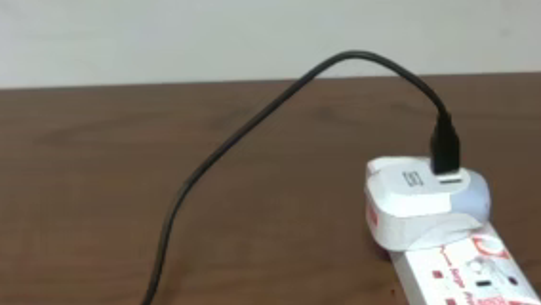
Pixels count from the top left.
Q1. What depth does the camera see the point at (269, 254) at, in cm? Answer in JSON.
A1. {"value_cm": 39}

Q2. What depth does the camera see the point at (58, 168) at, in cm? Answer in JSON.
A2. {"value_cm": 49}

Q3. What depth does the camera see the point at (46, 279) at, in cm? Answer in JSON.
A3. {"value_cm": 38}

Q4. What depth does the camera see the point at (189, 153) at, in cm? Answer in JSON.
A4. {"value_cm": 50}

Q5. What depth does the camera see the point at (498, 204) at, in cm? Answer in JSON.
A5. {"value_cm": 43}

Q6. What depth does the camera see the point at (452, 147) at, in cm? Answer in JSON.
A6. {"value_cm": 35}

